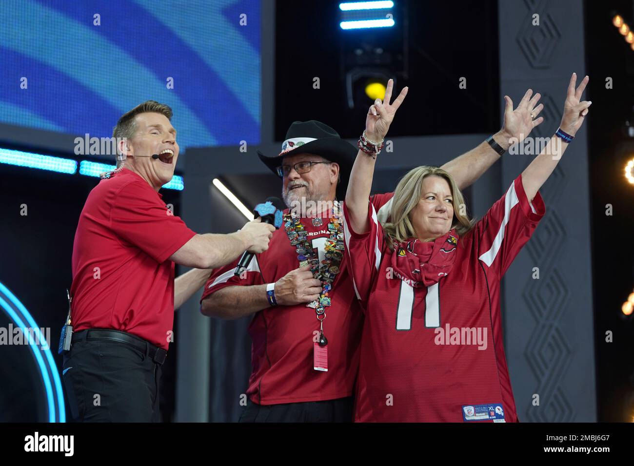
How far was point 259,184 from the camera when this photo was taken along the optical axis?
180 inches

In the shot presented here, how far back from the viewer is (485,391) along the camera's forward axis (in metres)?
2.61

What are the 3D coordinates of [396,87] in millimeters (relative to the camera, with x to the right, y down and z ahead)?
(540, -983, 5516)

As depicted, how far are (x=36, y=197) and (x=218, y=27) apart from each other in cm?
156

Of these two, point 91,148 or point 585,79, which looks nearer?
point 585,79

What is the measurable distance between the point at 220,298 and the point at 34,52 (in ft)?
7.73

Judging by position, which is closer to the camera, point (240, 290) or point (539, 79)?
point (240, 290)

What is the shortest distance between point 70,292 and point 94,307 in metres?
0.20

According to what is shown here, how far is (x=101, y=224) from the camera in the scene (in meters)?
2.71

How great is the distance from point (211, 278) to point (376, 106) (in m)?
1.16

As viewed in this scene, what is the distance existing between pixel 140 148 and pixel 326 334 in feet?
3.16

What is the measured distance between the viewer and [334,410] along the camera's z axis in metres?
3.02

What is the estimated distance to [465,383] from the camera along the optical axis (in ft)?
8.53

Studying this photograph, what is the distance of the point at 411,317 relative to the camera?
2707 mm

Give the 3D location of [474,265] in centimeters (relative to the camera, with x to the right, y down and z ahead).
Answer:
(54, 11, 280)

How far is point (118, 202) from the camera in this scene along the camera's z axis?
2.71 metres

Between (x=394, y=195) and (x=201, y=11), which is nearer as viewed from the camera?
(x=394, y=195)

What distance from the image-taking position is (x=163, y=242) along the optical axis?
2676 mm

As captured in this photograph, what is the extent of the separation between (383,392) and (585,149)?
207 cm

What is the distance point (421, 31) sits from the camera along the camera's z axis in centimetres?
592

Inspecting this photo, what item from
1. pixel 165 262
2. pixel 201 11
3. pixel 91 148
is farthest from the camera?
pixel 201 11

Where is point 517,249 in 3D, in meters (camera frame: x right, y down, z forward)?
(0.70, 0.06, 2.83)

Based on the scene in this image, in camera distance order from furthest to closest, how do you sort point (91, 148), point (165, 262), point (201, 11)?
point (201, 11)
point (91, 148)
point (165, 262)
